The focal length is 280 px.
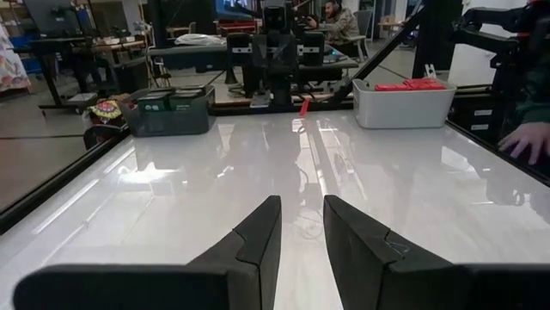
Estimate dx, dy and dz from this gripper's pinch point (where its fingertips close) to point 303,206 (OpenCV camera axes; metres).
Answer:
(0.025, 0.045, 0.260)

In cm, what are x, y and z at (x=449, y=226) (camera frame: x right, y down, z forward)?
(20.0, 7.9, 32.0)

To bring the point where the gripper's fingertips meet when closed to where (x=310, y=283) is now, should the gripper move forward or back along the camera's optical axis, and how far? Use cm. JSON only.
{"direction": "forward", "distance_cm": 15.3}

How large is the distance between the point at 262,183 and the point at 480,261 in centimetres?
28.0

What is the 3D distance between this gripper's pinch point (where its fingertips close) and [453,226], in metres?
0.292

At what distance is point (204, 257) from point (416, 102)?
60.7cm

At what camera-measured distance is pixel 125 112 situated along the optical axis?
608 mm

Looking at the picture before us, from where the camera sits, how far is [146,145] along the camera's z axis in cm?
59.0

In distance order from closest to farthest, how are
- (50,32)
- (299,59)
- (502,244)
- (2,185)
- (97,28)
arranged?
(502,244), (299,59), (2,185), (50,32), (97,28)

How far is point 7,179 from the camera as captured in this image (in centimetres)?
234.7

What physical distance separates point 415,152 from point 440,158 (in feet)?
0.132

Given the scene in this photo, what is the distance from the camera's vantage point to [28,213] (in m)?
0.391

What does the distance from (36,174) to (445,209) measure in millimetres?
3094

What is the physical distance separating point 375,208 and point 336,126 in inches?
12.00

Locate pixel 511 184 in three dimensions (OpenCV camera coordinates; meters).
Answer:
(0.326, 0.037, 0.383)

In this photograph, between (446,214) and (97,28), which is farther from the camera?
(97,28)

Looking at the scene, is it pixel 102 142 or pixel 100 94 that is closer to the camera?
pixel 102 142

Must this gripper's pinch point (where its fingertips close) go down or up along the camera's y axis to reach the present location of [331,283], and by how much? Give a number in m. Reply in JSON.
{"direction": "down", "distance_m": 0.100}

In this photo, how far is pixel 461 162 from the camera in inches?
17.65

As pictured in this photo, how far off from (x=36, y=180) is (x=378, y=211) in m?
2.902

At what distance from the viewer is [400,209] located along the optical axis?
35.0 centimetres

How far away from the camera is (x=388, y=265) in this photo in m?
0.057

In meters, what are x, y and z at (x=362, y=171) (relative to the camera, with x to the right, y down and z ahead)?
(0.134, 0.022, 0.441)

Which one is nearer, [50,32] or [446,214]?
[446,214]

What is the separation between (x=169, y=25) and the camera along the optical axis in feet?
3.547

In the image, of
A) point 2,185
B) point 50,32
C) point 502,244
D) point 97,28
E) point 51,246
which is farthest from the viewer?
point 97,28

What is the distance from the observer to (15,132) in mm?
3351
